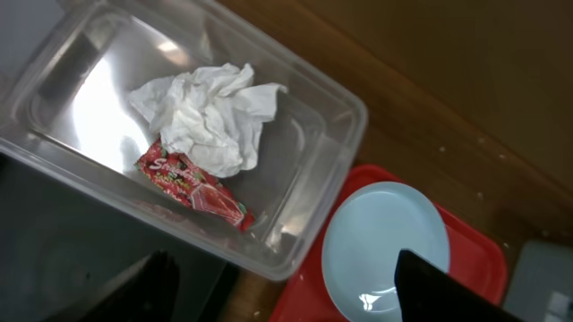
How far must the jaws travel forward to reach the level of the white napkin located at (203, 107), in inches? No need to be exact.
Still 9in.
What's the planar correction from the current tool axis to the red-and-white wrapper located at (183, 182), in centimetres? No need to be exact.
It's 11cm to the left and 8cm down.
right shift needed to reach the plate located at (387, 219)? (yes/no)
yes
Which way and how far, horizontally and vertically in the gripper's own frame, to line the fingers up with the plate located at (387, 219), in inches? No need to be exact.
Move 5in to the right and 6in down.
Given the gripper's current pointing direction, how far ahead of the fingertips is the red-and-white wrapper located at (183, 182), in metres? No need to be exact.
0.20m or so.
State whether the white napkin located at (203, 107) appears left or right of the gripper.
The white napkin located at (203, 107)? left.
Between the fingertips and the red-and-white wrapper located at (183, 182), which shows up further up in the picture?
In the picture, the red-and-white wrapper located at (183, 182) appears further up.
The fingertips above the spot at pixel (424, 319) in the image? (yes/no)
Yes.
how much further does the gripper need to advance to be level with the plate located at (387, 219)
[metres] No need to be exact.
Still 0.24m.
